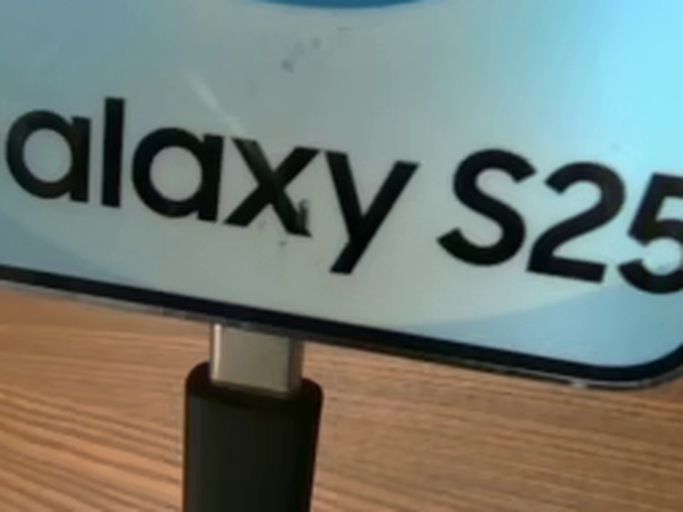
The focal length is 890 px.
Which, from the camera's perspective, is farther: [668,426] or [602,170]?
[668,426]

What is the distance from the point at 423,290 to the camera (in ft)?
0.22

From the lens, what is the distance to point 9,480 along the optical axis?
38.9cm

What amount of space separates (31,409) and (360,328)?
0.35m

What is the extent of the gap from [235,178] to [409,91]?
0.047 ft

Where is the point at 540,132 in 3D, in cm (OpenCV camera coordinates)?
(1.4, -0.9, 6.4)

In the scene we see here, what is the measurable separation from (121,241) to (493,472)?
232 millimetres

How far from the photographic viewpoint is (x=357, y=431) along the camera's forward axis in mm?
304

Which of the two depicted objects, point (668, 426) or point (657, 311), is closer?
point (657, 311)

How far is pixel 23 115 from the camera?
67 mm

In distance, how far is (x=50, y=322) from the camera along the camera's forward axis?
377mm

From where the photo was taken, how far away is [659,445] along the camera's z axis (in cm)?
25.9

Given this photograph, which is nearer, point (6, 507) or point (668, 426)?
point (668, 426)

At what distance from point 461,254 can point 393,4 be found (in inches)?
0.73

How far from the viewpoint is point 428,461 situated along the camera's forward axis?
0.956ft

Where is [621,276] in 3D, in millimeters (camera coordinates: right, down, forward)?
(20, 2, 66)

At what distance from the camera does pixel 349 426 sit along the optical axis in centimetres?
30.5
